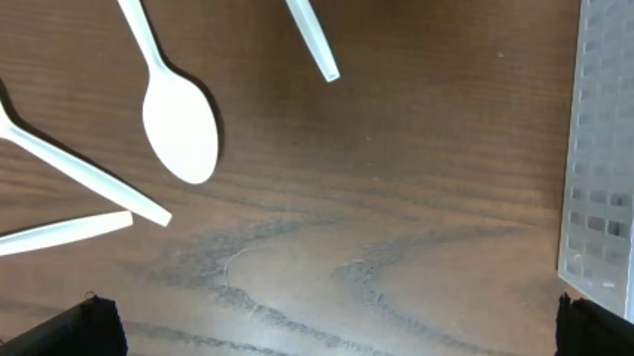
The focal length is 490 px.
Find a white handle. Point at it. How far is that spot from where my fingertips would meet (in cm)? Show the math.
Where the fingertips would meet: at (331, 325), depth ~ 9.5 cm
White handle: at (78, 169), depth ~ 27.4 cm
Ahead = object depth - fingertip depth = 27.4 - 9.5 = 17.9 cm
Right of the fingertips ~ -14.6 cm
Down from the fingertips ~ -2.6 cm
Distance = sqrt(ahead**2 + right**2 + down**2) = sqrt(17.9**2 + (-14.6)**2 + (-2.6)**2) = 23.2 cm
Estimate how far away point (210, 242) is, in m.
0.277
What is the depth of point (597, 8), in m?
0.263
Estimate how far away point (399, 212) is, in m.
0.280
